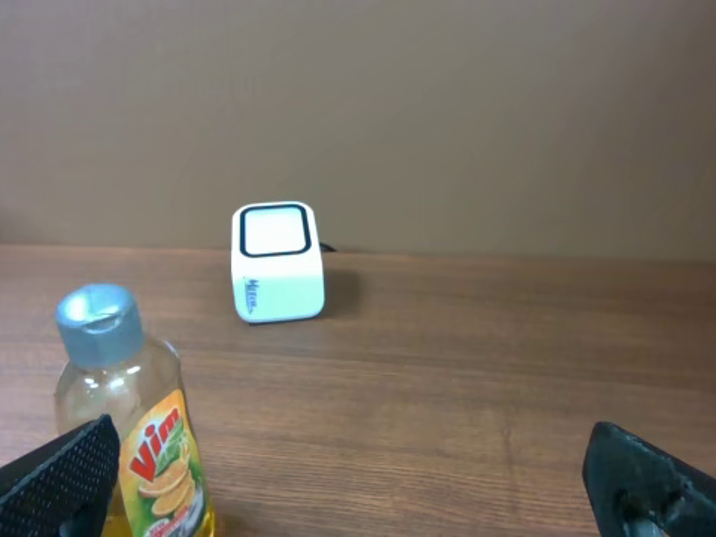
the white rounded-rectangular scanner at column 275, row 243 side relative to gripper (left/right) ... left
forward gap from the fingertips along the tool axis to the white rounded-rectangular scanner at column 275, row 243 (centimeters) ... 39.2
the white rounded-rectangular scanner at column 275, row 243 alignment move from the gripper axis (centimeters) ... 8.1 left, 11.4 down
